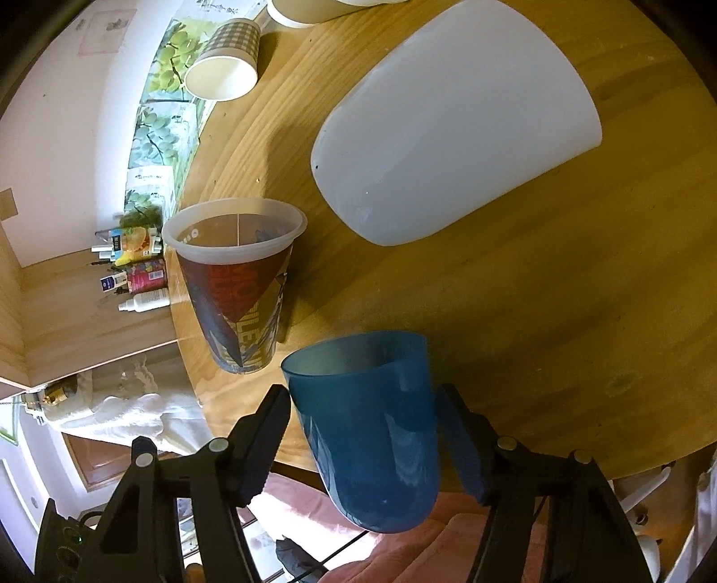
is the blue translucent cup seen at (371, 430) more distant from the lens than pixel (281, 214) no
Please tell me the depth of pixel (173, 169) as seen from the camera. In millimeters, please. about 381 millimeters
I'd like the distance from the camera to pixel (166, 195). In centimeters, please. about 42.9 centimeters
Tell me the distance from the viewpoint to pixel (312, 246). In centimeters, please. about 17.1 centimeters
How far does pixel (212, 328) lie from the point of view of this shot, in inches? about 6.2 inches
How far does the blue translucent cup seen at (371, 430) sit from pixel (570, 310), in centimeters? about 9.1 centimeters
